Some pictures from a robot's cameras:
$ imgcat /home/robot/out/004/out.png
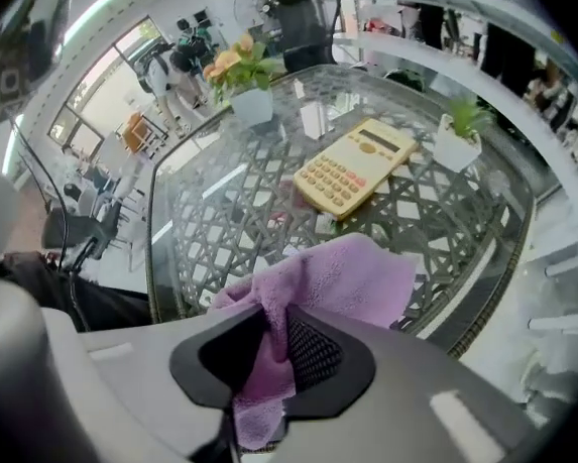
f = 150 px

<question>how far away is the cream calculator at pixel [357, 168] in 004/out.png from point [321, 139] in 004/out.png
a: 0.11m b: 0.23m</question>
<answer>a</answer>
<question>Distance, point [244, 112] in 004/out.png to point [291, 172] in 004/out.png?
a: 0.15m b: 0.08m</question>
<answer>a</answer>
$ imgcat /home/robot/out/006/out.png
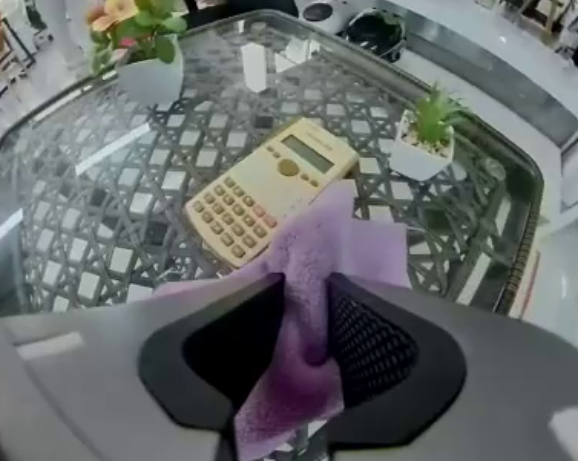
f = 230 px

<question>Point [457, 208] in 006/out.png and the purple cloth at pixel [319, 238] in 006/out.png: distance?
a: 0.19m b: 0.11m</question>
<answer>a</answer>
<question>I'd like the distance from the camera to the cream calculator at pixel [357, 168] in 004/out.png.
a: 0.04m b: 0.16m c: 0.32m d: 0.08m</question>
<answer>b</answer>
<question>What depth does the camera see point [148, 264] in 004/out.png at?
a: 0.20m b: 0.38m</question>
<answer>a</answer>
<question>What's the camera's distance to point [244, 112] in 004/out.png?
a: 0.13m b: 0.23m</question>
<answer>b</answer>
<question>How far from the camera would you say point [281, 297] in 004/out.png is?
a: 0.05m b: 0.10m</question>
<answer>b</answer>
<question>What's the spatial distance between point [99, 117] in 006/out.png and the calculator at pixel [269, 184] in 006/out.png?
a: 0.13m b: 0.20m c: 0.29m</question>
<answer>c</answer>
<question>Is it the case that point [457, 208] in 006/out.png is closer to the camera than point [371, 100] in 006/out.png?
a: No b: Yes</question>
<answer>b</answer>
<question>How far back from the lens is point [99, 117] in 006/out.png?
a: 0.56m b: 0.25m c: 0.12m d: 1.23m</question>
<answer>b</answer>
